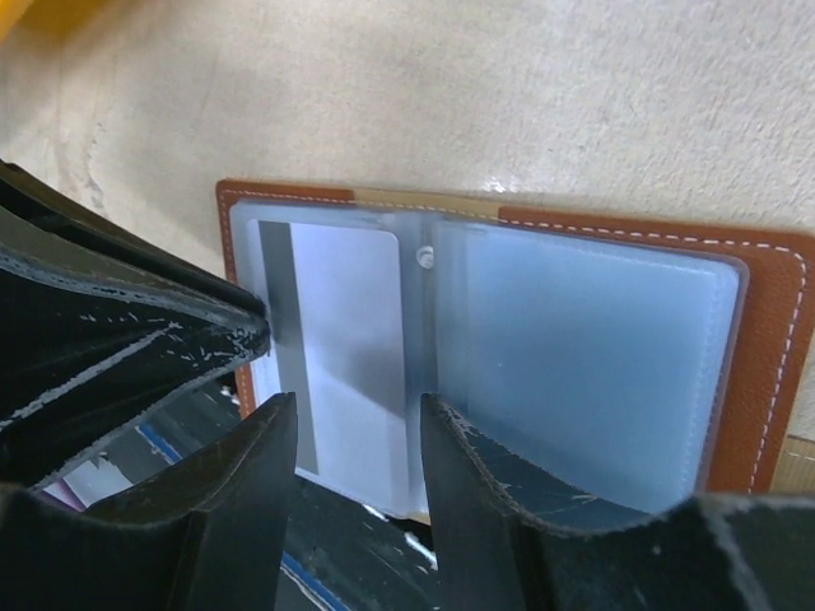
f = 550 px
<question>Which side of the wallet is its near side to the gripper, left or right, as the camera sees it?</question>
<answer>left</answer>
<question>Would you disagree or agree with calling it a mistake to say the wallet is right of the gripper from the camera's view?</question>
<answer>disagree</answer>
